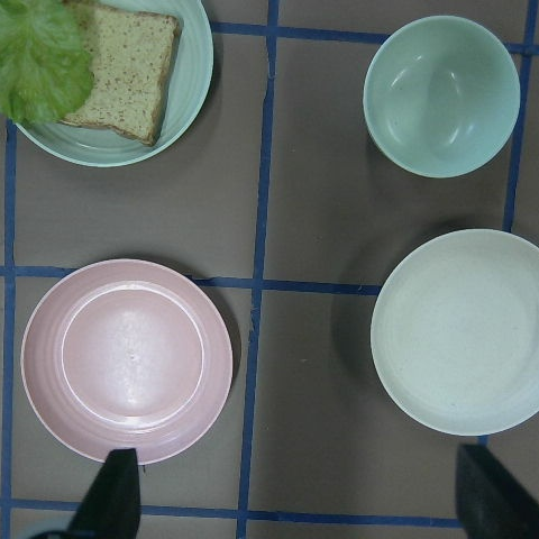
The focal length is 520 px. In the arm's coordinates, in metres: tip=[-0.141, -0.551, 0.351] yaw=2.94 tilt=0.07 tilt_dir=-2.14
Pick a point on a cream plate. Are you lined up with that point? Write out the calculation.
Cream plate: at (475, 331)
Where the gripper would land: (260, 312)
Error right in the image ≈ 0.213 m
Error up in the image ≈ -0.024 m
Image right, in the arm's axes = (cos(yaw), sin(yaw)) = (cos(2.94), sin(2.94)) = (-0.980, 0.200)
Image up, in the arm's axes = (-sin(yaw), cos(yaw)) = (-0.200, -0.980)
Move = error right × image right + error up × image up = 0.213 × (-0.980, 0.200) + (-0.024) × (-0.200, -0.980) = (-0.204, 0.066) m
Target = tip + move = (-0.141, -0.551) + (-0.204, 0.066) = (-0.345, -0.485) m
Distance to move = √((-0.204)² + 0.066²) = 0.214 m
Lined up (within 0.02 m)? 0.214 ≥ 0.02, so no
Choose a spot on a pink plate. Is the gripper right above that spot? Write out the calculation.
Pink plate: at (126, 358)
Where the gripper would land: (260, 312)
Error right in the image ≈ -0.135 m
Error up in the image ≈ -0.044 m
Image right, in the arm's axes = (cos(yaw), sin(yaw)) = (cos(2.94), sin(2.94)) = (-0.980, 0.200)
Image up, in the arm's axes = (-sin(yaw), cos(yaw)) = (-0.200, -0.980)
Move = error right × image right + error up × image up = -0.135 × (-0.980, 0.200) + (-0.044) × (-0.200, -0.980) = (0.141, 0.016) m
Target = tip + move = (-0.141, -0.551) + (0.141, 0.016) = (0.000, -0.535) m
Distance to move = √(0.141² + 0.016²) = 0.142 m
Lined up (within 0.02 m)? 0.142 ≥ 0.02, so no
